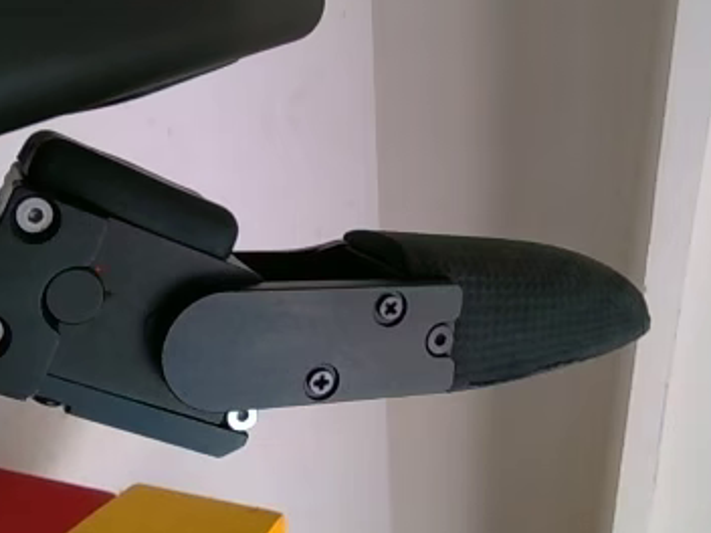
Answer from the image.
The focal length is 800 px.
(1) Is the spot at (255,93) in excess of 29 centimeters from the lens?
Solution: yes
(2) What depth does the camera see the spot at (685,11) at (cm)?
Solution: 49.2
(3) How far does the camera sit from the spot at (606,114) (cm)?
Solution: 54.5
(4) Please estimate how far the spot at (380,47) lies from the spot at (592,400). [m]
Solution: 0.325
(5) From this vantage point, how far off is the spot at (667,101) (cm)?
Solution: 52.0
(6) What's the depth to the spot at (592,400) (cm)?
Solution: 65.9
